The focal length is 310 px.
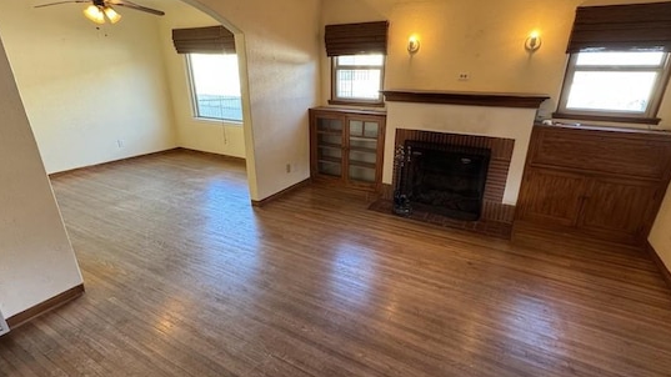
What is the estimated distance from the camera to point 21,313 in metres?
2.22

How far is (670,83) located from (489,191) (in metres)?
1.96

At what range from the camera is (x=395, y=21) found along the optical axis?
4039mm

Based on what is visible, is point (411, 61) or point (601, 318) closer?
point (601, 318)

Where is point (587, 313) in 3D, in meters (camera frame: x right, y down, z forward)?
(1.91, 0.95, 2.29)

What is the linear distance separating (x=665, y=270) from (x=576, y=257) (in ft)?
2.14

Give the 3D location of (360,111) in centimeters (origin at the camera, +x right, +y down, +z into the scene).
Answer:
(36, -107, 441)

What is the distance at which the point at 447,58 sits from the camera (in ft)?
12.7

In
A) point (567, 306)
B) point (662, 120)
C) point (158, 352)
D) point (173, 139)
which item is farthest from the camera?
point (173, 139)

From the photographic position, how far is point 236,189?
15.7 ft

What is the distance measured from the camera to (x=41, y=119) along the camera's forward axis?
16.2 feet

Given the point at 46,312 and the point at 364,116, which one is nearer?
the point at 46,312

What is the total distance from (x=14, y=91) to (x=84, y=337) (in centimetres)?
161

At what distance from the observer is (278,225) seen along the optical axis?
365cm

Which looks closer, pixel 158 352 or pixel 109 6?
pixel 158 352

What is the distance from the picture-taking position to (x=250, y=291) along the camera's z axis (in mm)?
2541

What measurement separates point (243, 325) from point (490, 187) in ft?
10.2

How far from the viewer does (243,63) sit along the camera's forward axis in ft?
11.7

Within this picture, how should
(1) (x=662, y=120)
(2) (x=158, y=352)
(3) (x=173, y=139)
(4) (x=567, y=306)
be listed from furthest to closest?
(3) (x=173, y=139)
(1) (x=662, y=120)
(4) (x=567, y=306)
(2) (x=158, y=352)

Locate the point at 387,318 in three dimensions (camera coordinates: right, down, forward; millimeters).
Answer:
(383, 949, 2247)

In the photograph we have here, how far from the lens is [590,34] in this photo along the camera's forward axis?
3.14 m

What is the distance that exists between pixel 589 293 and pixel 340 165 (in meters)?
3.33

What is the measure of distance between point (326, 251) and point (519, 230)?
2.25 meters
